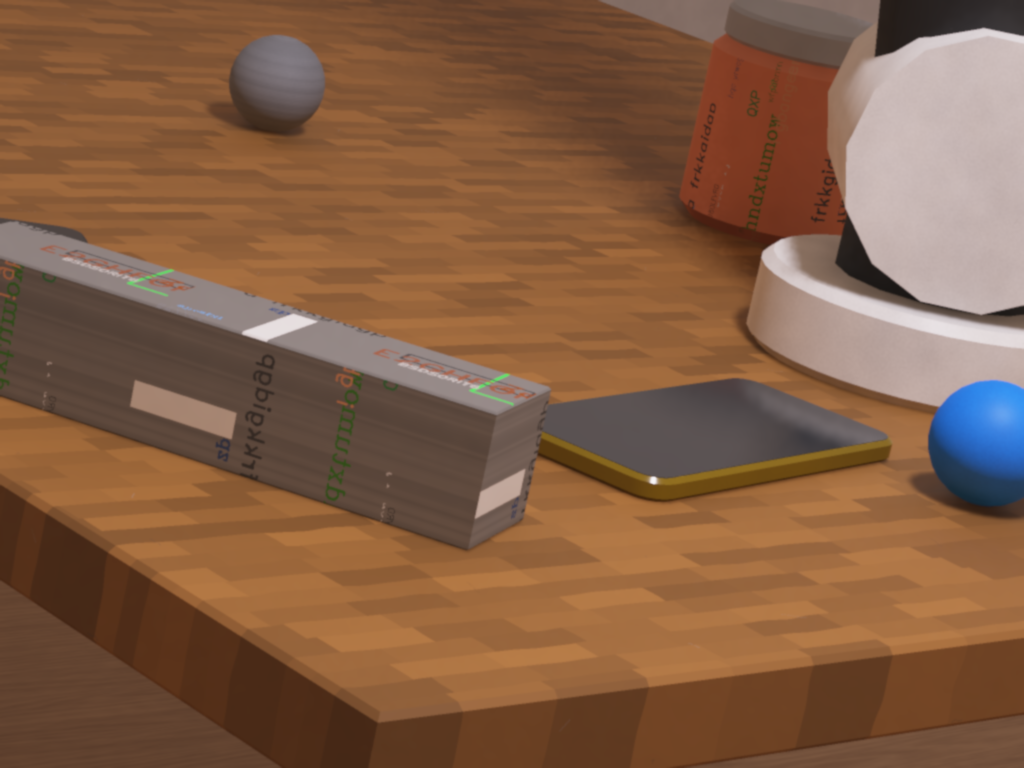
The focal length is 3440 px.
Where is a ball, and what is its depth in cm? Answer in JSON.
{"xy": [277, 83], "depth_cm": 151.1}
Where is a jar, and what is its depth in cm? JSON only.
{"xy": [769, 123], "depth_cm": 150.3}
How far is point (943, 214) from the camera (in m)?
1.281
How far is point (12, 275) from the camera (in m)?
1.062
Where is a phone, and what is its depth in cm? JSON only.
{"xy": [703, 439], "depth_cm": 116.0}
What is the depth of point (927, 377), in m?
1.285
